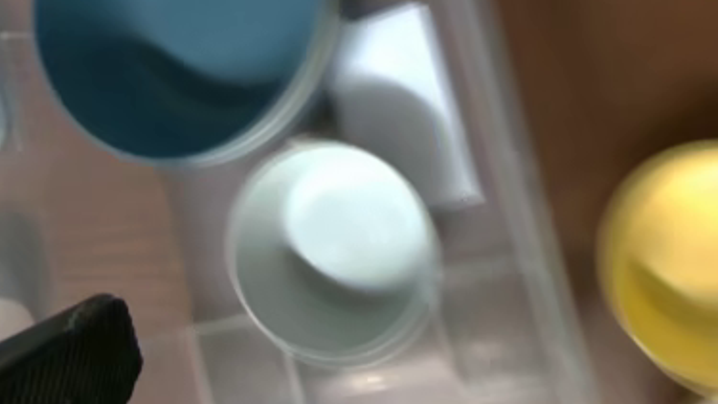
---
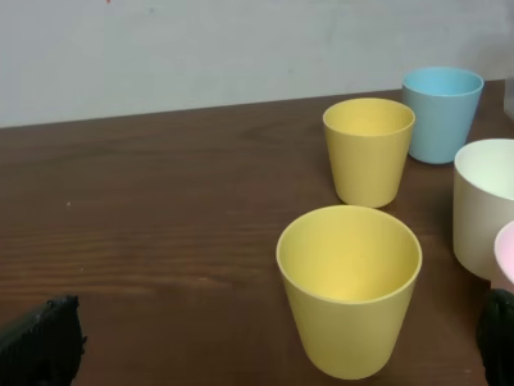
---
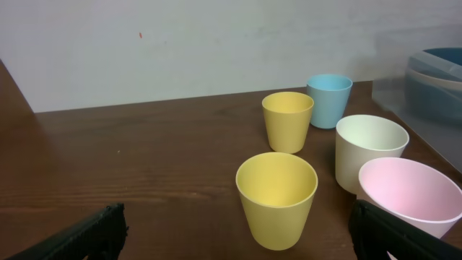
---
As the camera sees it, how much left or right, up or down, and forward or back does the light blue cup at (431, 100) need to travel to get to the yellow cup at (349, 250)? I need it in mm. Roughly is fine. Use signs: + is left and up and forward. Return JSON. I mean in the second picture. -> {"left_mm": 98, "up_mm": -115, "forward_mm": -116}
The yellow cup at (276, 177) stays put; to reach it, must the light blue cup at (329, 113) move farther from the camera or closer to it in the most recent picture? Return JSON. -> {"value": "closer"}
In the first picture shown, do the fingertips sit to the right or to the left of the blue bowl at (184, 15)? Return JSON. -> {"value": "right"}
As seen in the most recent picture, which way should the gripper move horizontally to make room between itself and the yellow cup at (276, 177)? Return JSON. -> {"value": "left"}
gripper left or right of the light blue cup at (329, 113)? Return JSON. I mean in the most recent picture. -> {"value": "left"}
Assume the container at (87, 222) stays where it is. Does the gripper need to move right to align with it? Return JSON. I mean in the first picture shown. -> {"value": false}
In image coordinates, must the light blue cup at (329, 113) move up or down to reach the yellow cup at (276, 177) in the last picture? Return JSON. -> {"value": "down"}
